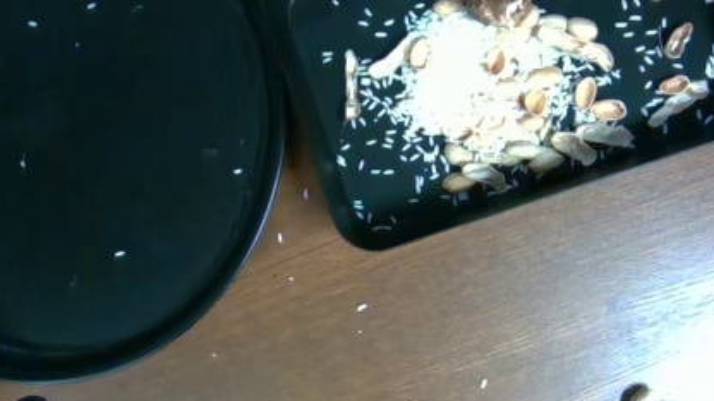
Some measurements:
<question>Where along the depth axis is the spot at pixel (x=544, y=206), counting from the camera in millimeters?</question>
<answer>360mm.</answer>
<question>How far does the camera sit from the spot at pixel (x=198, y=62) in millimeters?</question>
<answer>374mm.</answer>
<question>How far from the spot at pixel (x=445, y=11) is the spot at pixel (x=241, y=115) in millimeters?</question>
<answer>147mm.</answer>
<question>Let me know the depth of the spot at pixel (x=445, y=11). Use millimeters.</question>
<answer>361mm.</answer>
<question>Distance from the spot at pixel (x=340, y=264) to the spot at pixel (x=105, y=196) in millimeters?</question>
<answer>171mm.</answer>
